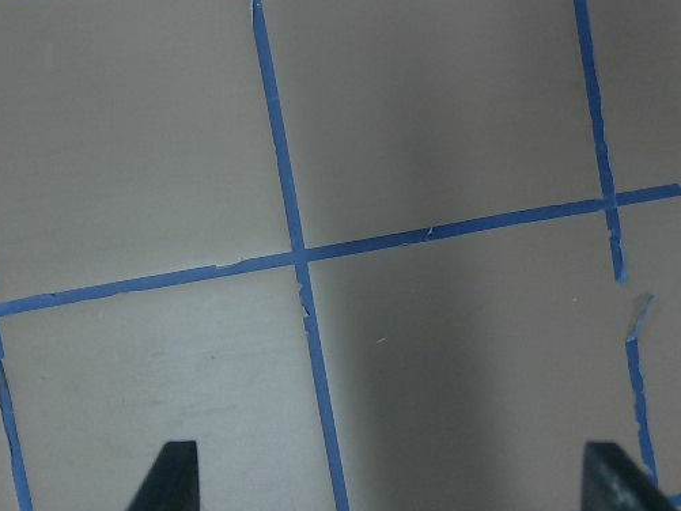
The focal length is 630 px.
Operator: Quick one: depth of the point at (195, 205) in inches? Tell me briefly.
Robot: It's 18.9 in away.
Operator: Quick one: depth of the point at (94, 273) in inches? Tell me briefly.
Robot: It's 19.0 in away.
Operator: Quick one: depth of the point at (150, 173) in inches? Tell me briefly.
Robot: It's 18.8 in away.
Operator: Quick one: depth of the point at (447, 496) in inches? Tell me briefly.
Robot: It's 19.8 in away.
